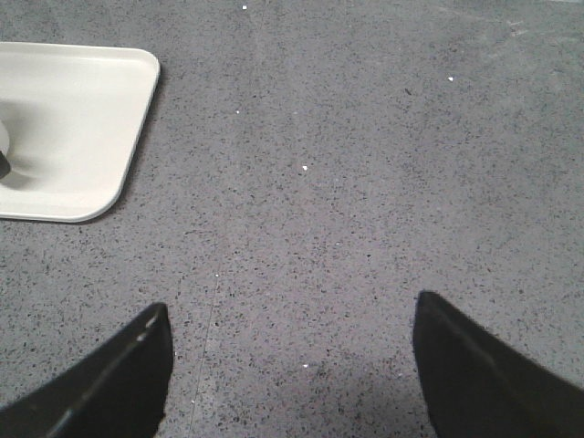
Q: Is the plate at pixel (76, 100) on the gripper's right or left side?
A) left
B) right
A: A
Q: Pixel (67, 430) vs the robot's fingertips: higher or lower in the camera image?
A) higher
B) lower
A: B
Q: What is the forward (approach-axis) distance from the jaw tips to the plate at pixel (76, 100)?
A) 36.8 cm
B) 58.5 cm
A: A
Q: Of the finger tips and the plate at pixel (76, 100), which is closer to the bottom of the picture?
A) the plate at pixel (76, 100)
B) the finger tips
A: B
